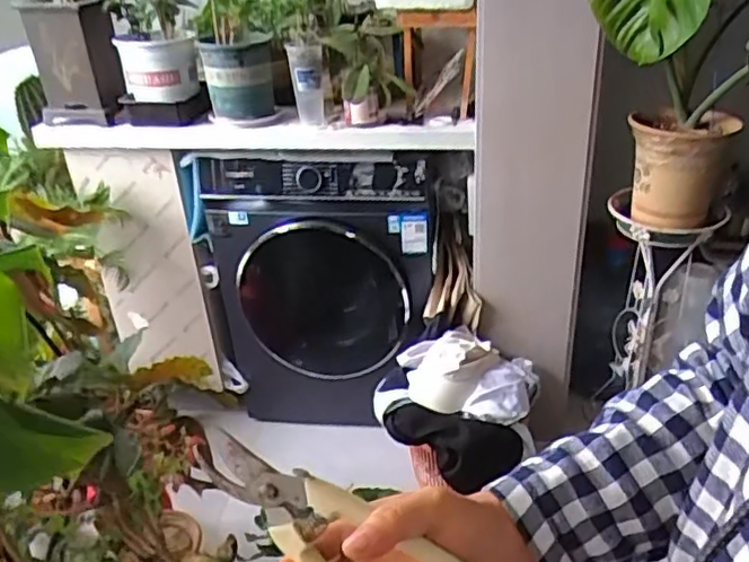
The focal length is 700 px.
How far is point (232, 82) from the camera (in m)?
1.591
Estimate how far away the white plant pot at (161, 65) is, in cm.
167.3
